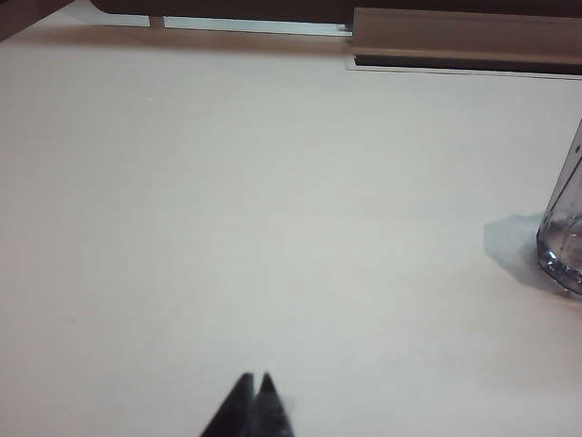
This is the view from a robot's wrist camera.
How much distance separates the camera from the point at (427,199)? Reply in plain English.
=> 35.8 centimeters from the camera.
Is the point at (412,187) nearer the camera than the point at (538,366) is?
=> No.
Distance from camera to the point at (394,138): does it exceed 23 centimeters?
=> Yes.
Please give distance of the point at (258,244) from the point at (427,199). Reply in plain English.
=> Looks like 15.0 centimeters.
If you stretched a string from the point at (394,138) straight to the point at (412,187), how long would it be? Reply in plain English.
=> It's about 8.9 centimeters.
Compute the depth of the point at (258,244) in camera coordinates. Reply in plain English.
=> The camera is 30.9 centimeters from the point at (258,244).
